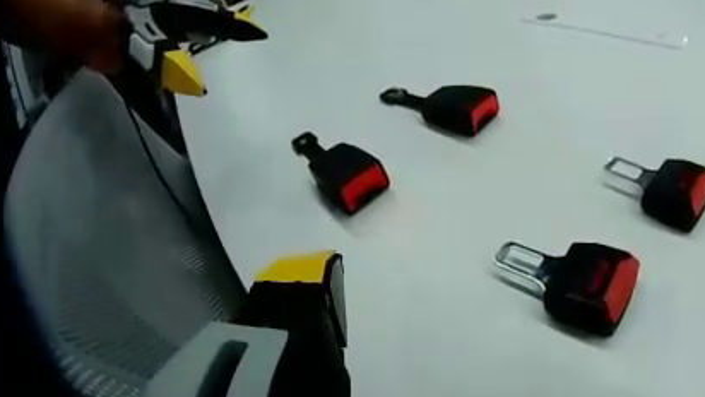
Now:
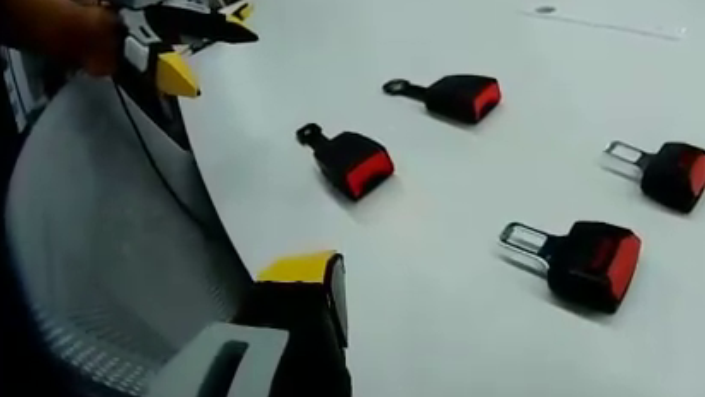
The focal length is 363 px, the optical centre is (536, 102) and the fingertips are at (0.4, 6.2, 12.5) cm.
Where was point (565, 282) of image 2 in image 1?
[561, 305]
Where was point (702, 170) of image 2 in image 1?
[703, 189]
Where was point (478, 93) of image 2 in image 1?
[476, 104]
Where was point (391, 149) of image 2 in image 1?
[386, 163]
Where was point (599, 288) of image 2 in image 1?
[596, 312]
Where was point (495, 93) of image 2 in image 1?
[493, 105]
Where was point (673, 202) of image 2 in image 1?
[673, 222]
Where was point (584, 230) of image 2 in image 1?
[581, 251]
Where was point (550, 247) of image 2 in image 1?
[546, 268]
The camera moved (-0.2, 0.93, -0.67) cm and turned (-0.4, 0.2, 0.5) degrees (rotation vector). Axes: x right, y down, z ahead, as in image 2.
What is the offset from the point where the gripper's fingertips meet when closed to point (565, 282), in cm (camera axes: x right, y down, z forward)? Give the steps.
In image 1: (561, 305)
Lens distortion: too large to triangulate
Estimated depth ≈ 18.8 cm
Right of the camera ≈ 1.6 cm
Down from the camera ≈ 10.3 cm
From the fingertips = (right, down, depth) - fingertips = (1.6, 10.3, 18.8) - (0.4, 6.2, 12.5) = (1.2, 4.1, 6.3) cm
Between the fingers? no
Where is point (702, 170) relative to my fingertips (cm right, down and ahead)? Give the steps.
In image 1: (703, 189)
Lens distortion: too large to triangulate
Estimated depth ≈ 25.2 cm
Right of the camera ≈ 12.6 cm
Down from the camera ≈ 5.2 cm
From the fingertips = (right, down, depth) - fingertips = (12.6, 5.2, 25.2) - (0.4, 6.2, 12.5) = (12.2, -1.0, 12.7) cm
Between the fingers? no
